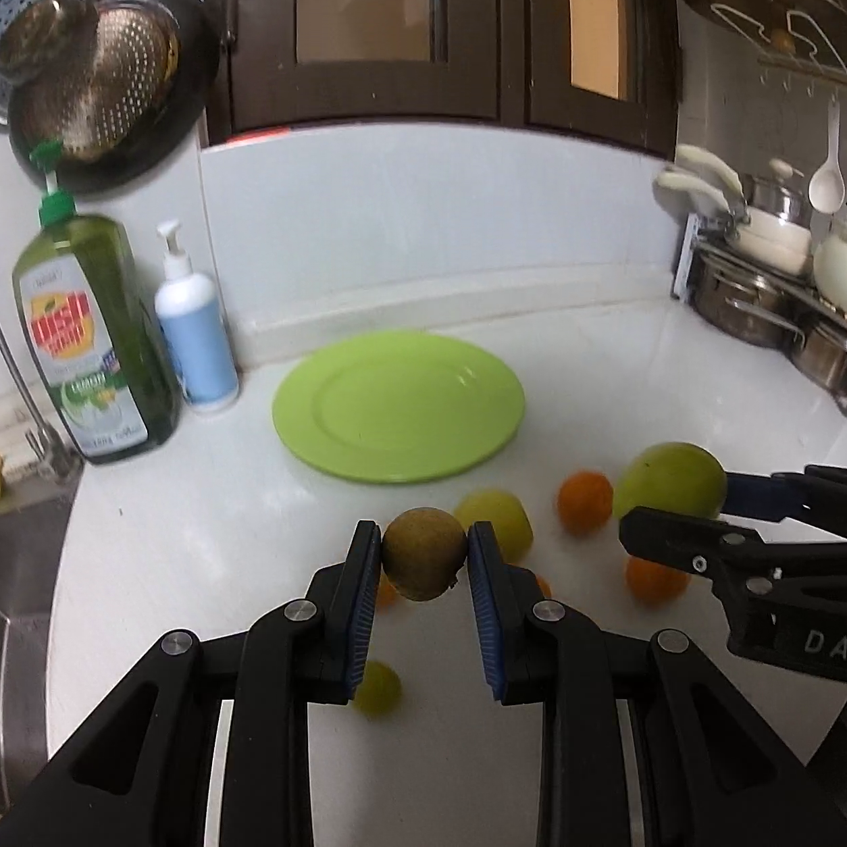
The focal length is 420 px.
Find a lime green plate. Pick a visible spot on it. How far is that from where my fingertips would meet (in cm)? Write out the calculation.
Where the fingertips would meet: pixel (422, 535), depth ≈ 13.1 cm
Lime green plate: pixel (385, 406), depth ≈ 37.4 cm
Forward = object depth - fingertip depth = 37.4 - 13.1 = 24.3 cm
Right of the fingertips ≈ -3.4 cm
Down from the fingertips ≈ -5.4 cm
Distance = sqrt(forward^2 + right^2 + down^2) = sqrt(24.3^2 + (-3.4)^2 + (-5.4)^2) = 25.1 cm
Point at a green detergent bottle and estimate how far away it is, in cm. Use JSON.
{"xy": [96, 351], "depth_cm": 25.4}
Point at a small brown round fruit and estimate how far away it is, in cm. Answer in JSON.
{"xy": [422, 540], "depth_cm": 11.3}
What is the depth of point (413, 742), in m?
0.16
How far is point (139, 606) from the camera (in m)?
0.21
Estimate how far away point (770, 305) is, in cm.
46.4
